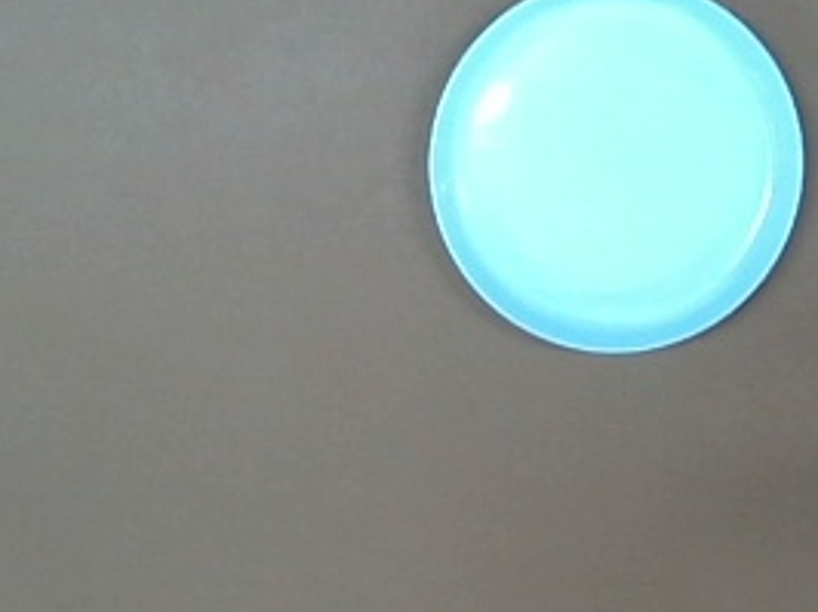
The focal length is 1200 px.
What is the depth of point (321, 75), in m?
0.609
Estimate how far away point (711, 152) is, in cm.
59.9
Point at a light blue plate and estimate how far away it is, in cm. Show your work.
Location: (616, 152)
Endpoints: (432, 164), (801, 164)
Span in pixels = 801 - 432 = 369 px
Real span ≈ 18.4 cm
Distance = focal length · real span / span in pixels = 1200 · 18.4 / 369 = 59.8 cm
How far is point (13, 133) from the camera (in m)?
0.619
